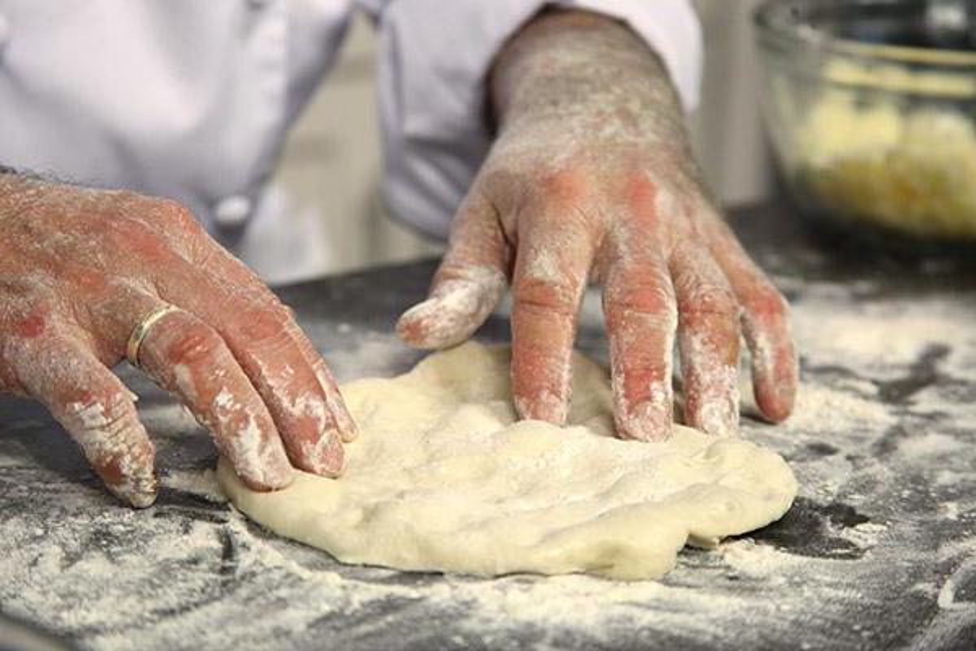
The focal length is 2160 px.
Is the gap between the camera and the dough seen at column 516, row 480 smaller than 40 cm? no
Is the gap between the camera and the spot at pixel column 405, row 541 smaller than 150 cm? yes
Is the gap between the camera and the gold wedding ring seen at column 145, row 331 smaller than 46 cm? no
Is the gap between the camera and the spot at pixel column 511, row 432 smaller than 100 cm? yes
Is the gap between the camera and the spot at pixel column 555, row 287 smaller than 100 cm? yes
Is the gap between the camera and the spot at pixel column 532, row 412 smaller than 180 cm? yes
